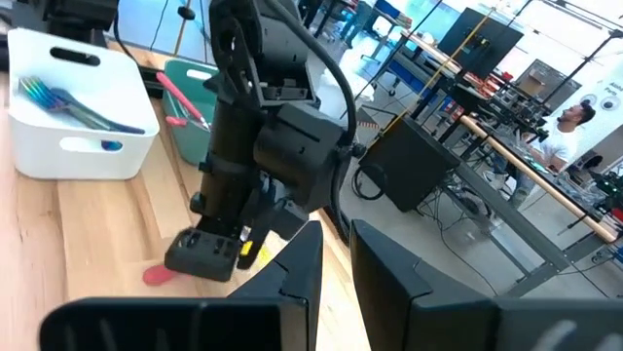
**Which way is the white bin located at (59,152), left or right of the gripper jaws?**
left

